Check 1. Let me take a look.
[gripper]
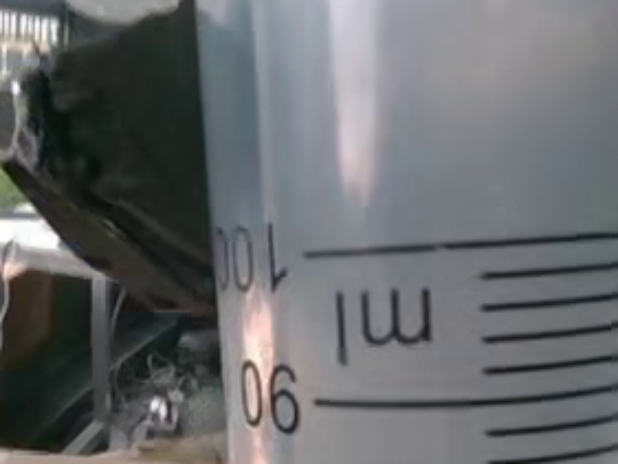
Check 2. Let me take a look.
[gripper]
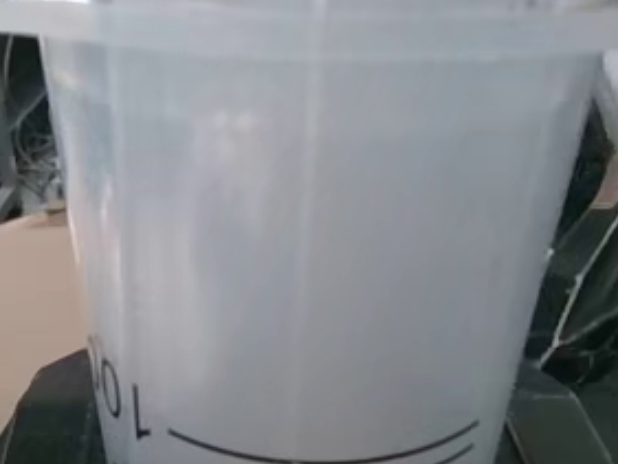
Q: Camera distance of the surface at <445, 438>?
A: 2.4 inches
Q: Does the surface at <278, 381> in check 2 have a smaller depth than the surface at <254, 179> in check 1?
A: yes
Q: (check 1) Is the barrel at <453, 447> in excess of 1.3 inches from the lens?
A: yes
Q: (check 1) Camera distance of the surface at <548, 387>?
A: 2.9 inches
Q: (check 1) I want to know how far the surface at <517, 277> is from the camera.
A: 2.9 inches
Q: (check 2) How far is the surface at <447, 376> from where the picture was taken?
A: 2.3 inches
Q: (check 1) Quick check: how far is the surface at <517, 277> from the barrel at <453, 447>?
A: 0.6 inches
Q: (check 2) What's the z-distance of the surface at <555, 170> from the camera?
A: 2.4 inches
